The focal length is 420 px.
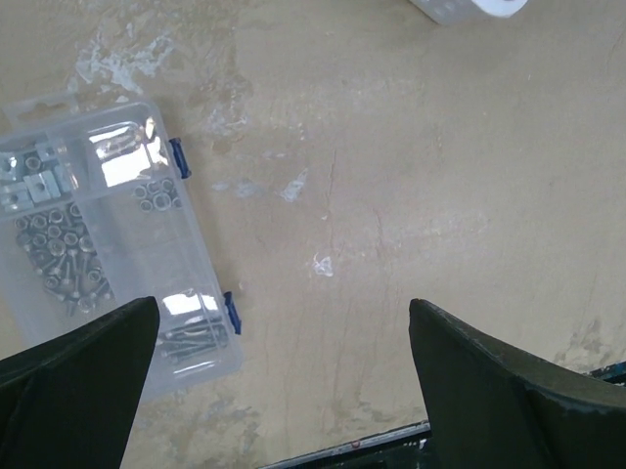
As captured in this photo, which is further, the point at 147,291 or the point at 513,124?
the point at 513,124

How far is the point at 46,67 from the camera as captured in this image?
10.94 inches

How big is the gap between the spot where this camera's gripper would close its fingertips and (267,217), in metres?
0.189

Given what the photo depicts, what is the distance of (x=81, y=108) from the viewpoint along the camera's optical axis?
288 millimetres

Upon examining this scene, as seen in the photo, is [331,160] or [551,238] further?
[551,238]

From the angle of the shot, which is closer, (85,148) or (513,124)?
(85,148)

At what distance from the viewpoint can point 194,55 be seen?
0.293 metres

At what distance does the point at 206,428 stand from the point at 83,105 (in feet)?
0.928

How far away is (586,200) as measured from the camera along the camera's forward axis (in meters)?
0.380

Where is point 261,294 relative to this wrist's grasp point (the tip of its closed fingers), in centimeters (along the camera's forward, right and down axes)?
(19.9, -3.2, 2.5)

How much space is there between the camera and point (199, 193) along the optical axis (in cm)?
31.8

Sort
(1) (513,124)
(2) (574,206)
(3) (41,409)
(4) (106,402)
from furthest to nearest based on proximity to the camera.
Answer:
(2) (574,206) > (1) (513,124) > (4) (106,402) > (3) (41,409)

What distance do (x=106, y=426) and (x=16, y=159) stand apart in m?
0.248

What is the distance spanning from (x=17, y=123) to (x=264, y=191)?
0.177m

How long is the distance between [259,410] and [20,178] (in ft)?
0.873

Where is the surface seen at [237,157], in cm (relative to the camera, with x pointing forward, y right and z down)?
(31.6, -5.7, -5.8)

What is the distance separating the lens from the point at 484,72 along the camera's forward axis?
0.334m

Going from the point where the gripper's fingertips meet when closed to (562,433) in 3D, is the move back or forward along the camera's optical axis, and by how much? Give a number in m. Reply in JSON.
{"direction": "back", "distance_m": 0.086}

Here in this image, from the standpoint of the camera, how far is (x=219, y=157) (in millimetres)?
313

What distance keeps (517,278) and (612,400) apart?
354 mm

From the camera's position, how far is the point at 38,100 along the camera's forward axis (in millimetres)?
282

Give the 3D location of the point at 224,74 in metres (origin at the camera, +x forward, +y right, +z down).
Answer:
(0.299, -0.063, -0.114)

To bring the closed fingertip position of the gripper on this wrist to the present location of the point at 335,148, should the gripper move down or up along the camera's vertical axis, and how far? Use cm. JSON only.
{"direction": "up", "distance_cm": 9.2}

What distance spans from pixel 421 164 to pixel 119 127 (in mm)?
226

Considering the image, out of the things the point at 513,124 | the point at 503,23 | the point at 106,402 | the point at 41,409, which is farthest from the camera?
the point at 513,124

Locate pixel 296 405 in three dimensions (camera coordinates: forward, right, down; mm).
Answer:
(380, -15, 154)

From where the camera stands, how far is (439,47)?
32.2 cm
